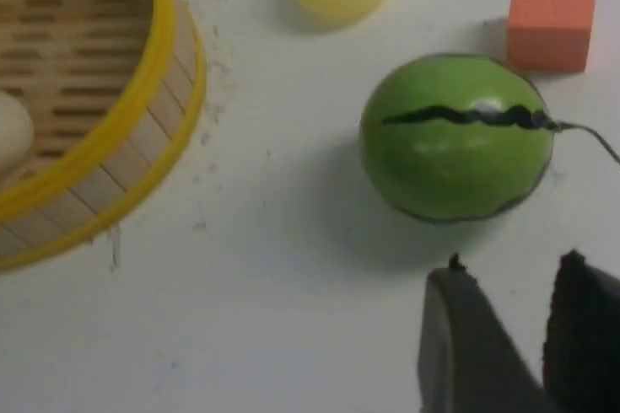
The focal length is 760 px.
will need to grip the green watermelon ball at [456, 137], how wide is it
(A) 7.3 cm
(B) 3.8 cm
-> (A)
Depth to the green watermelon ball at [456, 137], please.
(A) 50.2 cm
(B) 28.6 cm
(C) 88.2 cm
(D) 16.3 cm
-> (B)
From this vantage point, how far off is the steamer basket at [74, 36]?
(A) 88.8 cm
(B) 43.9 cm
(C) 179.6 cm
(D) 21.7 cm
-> (B)
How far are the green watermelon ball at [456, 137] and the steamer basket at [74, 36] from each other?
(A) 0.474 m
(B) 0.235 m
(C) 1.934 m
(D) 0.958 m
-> (B)
